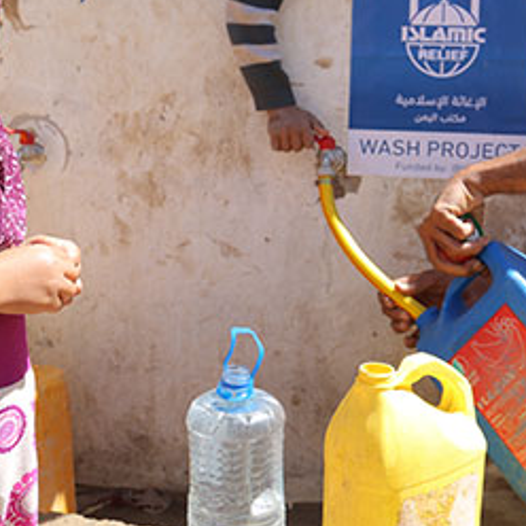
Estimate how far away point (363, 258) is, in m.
2.318
